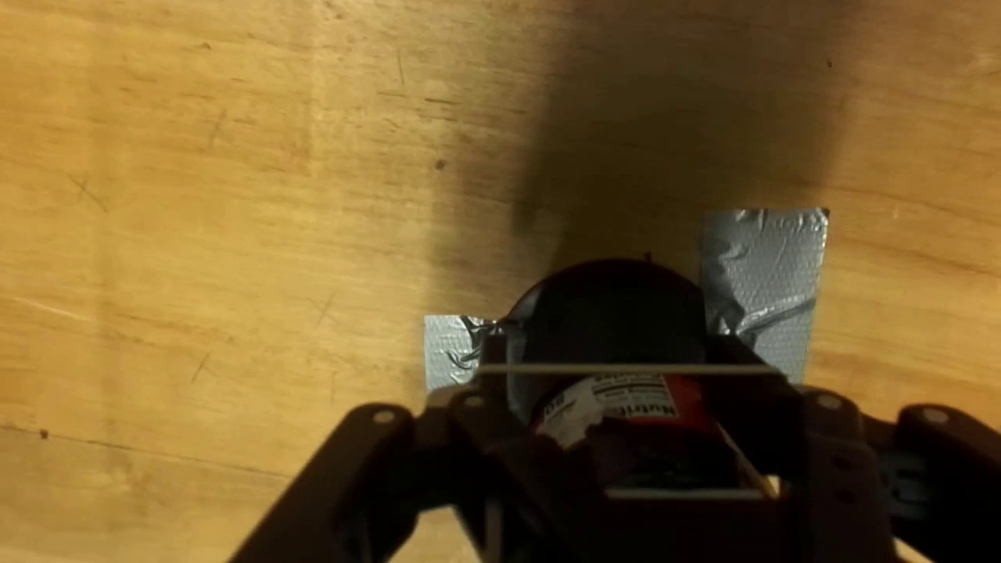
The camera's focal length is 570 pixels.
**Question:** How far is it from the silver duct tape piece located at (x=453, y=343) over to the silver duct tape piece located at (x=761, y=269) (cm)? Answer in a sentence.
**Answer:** I'd say 13.5cm.

